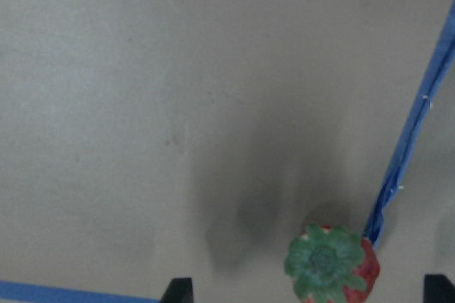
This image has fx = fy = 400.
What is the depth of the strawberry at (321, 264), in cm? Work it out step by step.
Physical size ≈ 3.0 cm
Edges: (289, 247), (370, 291)
Size in pixels = √((370 − 289)² + (291 − 247)²) = 92 px
Distance from the camera = focal length × physical size ÷ size in pixels = 400 × 3.0 ÷ 92 = 13.0 cm
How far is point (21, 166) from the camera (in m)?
0.135
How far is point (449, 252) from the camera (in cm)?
16.2
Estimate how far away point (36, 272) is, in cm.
15.4
